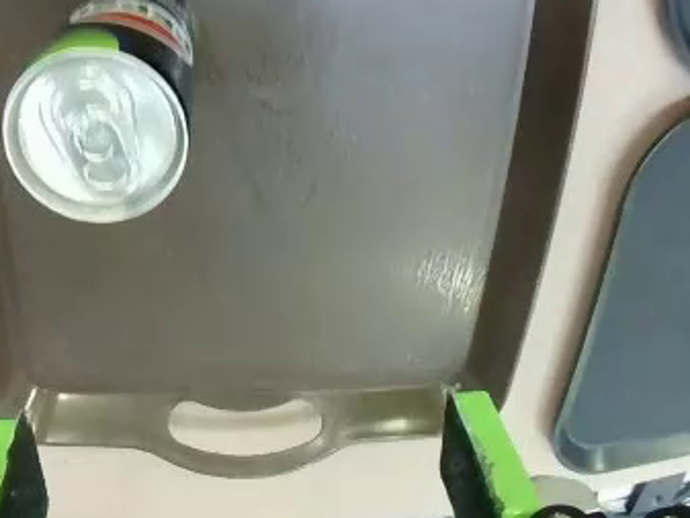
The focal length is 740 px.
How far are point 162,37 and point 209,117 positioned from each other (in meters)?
0.100

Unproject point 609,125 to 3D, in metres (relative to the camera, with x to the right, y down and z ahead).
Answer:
(0.137, -0.066, 0.360)

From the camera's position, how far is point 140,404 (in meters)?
0.393

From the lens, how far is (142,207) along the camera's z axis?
0.204 meters

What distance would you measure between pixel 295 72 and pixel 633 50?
170 millimetres

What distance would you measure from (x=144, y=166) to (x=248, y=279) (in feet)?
0.558

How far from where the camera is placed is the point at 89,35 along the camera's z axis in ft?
0.620

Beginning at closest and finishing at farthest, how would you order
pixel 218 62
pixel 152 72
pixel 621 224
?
pixel 152 72 < pixel 218 62 < pixel 621 224

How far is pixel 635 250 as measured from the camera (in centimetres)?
40.5

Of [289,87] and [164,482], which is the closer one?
[289,87]

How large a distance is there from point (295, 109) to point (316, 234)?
6.6 cm

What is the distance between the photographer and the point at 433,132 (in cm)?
34.0

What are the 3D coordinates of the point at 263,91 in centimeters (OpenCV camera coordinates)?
(-3.5, -7.3, 31.3)

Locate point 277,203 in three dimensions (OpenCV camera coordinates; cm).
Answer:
(-3.1, -2.6, 34.5)

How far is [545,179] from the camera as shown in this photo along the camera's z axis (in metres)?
0.344

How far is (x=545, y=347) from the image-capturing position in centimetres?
43.3

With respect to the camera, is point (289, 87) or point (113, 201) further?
point (289, 87)

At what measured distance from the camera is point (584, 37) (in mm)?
302

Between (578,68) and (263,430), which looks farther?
(263,430)

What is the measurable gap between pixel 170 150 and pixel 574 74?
0.646 ft

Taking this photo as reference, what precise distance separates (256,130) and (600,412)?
30.8 cm

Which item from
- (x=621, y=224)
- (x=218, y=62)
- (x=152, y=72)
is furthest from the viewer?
(x=621, y=224)

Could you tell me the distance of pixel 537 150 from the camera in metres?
0.343
